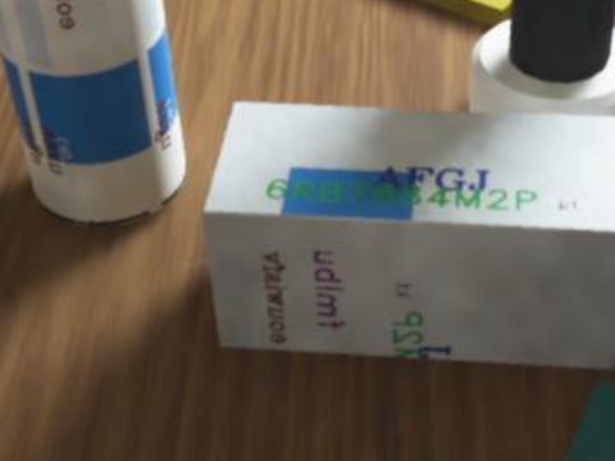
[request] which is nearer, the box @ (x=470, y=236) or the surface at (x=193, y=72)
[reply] box @ (x=470, y=236)
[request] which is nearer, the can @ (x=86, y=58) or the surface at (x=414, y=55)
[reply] can @ (x=86, y=58)
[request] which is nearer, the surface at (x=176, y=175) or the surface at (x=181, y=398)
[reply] surface at (x=181, y=398)
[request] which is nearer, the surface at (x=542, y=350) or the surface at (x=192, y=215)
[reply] surface at (x=542, y=350)
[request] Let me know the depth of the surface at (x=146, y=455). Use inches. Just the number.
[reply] 18.7
